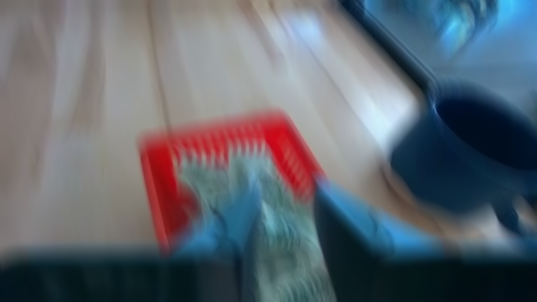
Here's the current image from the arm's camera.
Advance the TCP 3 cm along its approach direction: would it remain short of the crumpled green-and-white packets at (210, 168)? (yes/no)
Yes.
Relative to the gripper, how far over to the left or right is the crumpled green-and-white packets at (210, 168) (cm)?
Maybe 5.0 cm left.
